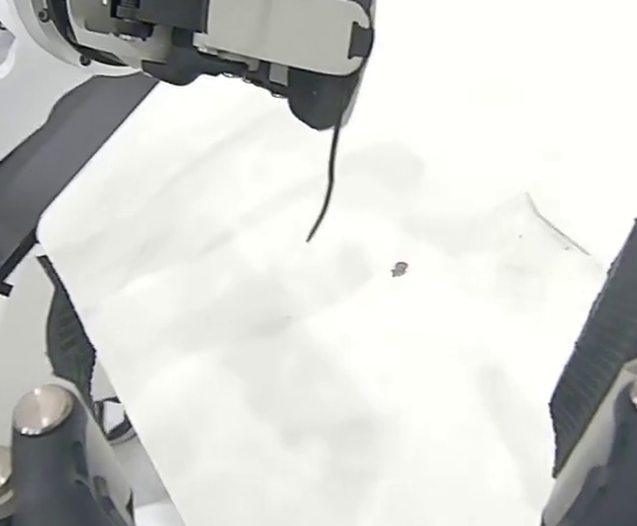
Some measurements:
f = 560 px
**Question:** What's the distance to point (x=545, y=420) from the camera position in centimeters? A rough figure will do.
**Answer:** The camera is 33cm from point (x=545, y=420).

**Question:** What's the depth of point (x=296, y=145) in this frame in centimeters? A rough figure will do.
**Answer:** 51cm.

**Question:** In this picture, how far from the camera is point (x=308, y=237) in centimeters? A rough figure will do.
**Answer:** About 47cm from the camera.

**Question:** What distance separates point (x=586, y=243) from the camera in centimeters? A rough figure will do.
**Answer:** Somewhere near 35cm.

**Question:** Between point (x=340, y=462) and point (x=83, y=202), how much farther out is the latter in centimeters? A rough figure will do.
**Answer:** Roughly 23cm farther from the camera.

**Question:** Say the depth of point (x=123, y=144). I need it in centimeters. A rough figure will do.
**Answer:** Roughly 62cm from the viewpoint.

